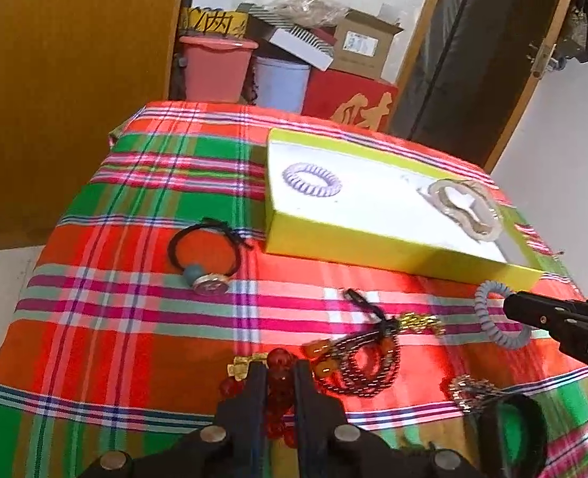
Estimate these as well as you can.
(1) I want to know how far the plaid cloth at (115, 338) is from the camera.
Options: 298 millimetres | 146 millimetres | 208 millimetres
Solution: 146 millimetres
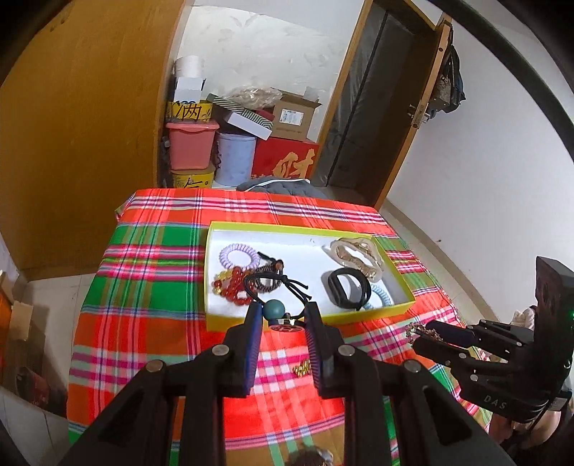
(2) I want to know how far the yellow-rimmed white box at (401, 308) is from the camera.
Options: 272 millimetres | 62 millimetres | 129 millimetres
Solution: 272 millimetres
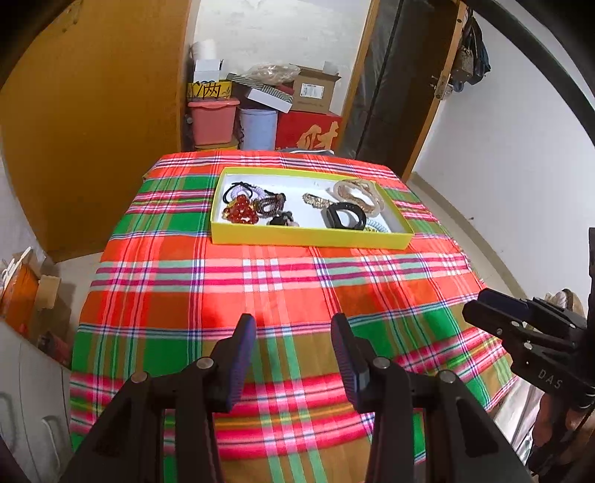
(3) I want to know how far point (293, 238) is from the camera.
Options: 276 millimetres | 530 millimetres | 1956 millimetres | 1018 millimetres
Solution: 276 millimetres
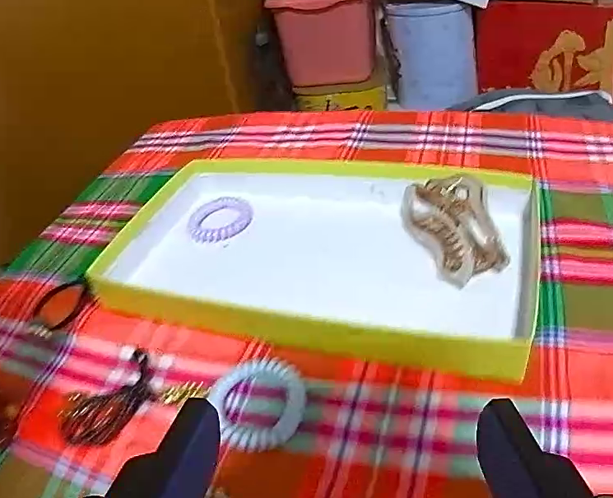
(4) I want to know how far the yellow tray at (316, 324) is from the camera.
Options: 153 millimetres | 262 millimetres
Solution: 262 millimetres
